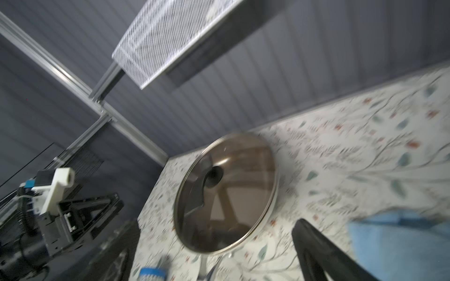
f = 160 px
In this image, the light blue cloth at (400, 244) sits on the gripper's right.
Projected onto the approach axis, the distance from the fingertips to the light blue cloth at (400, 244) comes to 6.2 centimeters.
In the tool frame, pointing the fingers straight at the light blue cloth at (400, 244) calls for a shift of 23.0 centimeters to the right and 11.4 centimeters down.
